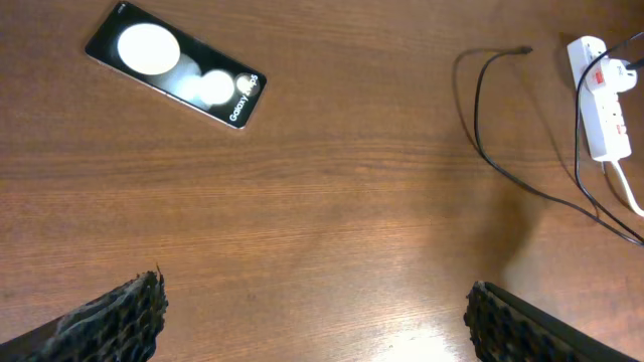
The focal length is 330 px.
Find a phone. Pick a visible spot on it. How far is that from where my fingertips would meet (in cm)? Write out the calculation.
Where the fingertips would meet: pixel (319, 297), depth ~ 9.5 cm
Phone: pixel (137, 44), depth ~ 32.4 cm
Forward = object depth - fingertip depth = 32.4 - 9.5 = 22.9 cm
Right of the fingertips ~ -18.4 cm
Down from the fingertips ~ -17.1 cm
Straight-line distance = sqrt(forward**2 + right**2 + down**2) = sqrt(22.9**2 + (-18.4)**2 + (-17.1)**2) = 34.0 cm
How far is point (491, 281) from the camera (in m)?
0.414
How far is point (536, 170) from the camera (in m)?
0.476
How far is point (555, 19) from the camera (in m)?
0.560
